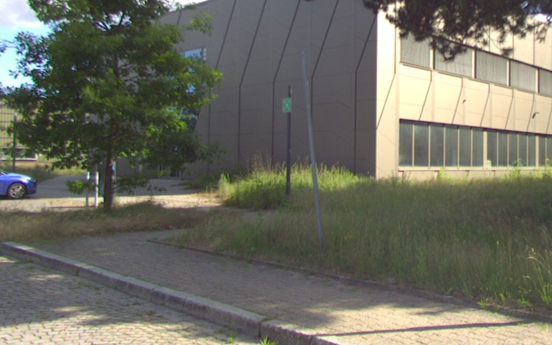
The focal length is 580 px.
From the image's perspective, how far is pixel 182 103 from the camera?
14040mm

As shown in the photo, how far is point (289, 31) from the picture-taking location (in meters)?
27.8

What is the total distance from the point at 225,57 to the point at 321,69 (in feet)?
24.9

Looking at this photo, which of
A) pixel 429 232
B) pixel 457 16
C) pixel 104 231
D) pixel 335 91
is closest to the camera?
pixel 429 232

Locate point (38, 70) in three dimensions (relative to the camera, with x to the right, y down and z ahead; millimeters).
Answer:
(-5069, -2187, 13520)

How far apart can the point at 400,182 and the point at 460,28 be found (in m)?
13.0

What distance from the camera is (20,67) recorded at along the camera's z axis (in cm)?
1349

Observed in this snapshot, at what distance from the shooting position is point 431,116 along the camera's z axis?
86.1 ft

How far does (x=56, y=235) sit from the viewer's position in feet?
37.3

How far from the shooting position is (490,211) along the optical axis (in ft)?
43.4

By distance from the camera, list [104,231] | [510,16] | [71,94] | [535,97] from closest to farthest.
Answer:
[510,16], [104,231], [71,94], [535,97]

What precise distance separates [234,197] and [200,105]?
5.95 m

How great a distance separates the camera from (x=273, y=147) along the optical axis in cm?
2882

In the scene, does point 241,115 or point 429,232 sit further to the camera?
point 241,115

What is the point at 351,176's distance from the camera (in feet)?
75.3

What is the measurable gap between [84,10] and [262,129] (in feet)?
55.3

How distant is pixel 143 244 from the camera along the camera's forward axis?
33.6 feet

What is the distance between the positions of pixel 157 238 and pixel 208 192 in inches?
554

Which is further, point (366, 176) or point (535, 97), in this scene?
point (535, 97)

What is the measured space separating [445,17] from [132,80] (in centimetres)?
744

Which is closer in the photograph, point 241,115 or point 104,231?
point 104,231

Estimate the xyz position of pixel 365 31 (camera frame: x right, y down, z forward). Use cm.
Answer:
(379, -578, 2400)

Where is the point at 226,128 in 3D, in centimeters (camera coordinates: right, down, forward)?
(-254, -231, 3174)
